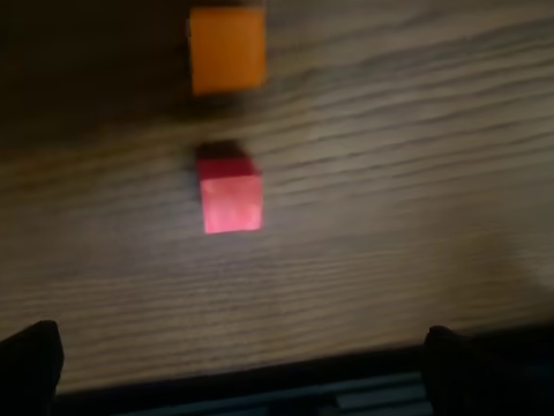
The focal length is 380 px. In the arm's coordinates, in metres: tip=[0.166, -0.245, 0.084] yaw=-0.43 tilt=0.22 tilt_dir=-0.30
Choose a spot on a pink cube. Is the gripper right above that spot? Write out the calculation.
Pink cube: pixel (230, 199)
Where the gripper would land: (212, 226)
Gap right in the image ≈ 0.008 m
Gap up in the image ≈ 0.013 m
Image right, in the arm's axes = (cos(yaw), sin(yaw)) = (cos(-0.43), sin(-0.43)) = (0.909, -0.417)
Image up, in the arm's axes = (-sin(yaw), cos(yaw)) = (0.417, 0.909)
Move = gap right * image right + gap up * image up = 0.008 * (0.909, -0.417) + 0.013 * (0.417, 0.909) = (0.013, 0.008) m
New position = tip + move = (0.166, -0.245) + (0.013, 0.008) = (0.179, -0.237) m
Length of the move = sqrt(0.013^2 + 0.008^2) = 0.015 m
Lined up (within 0.02 m)? 0.015 < 0.02, so yes
